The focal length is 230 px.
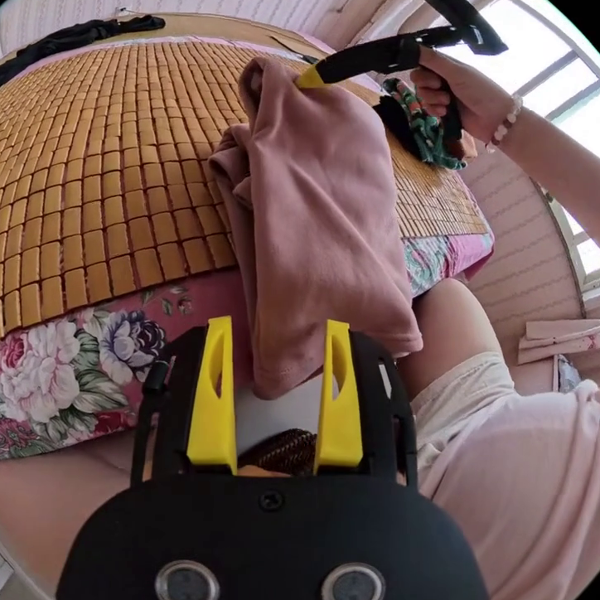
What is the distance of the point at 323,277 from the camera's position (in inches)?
6.35

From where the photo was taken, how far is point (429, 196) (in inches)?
19.05

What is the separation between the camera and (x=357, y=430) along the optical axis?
0.066 metres

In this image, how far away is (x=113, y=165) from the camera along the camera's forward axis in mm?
170

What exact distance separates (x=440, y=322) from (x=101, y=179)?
47.1 cm

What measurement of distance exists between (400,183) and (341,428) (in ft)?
1.600

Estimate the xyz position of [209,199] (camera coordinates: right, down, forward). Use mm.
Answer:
(-88, -102, 209)

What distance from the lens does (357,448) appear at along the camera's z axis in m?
0.060

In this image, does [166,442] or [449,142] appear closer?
[166,442]

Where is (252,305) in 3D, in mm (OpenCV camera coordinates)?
(-38, 4, 185)

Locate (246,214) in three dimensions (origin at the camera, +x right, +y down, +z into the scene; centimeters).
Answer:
(-4.6, -7.6, 19.4)

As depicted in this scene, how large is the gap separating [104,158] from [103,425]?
263 millimetres

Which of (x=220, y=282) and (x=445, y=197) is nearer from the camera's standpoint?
(x=220, y=282)

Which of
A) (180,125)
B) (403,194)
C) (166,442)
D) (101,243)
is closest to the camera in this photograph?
(166,442)

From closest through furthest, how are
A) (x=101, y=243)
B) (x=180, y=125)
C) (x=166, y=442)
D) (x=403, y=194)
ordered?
(x=166, y=442)
(x=101, y=243)
(x=180, y=125)
(x=403, y=194)

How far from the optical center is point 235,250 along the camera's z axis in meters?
0.191

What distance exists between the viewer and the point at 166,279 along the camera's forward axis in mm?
167

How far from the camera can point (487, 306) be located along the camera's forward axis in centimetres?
112.1

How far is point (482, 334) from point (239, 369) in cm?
33.1

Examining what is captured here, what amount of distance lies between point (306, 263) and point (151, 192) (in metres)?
0.168

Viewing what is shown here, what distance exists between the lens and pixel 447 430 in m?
0.184

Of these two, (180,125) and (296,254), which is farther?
(180,125)

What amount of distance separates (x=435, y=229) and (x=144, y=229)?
1.613 ft
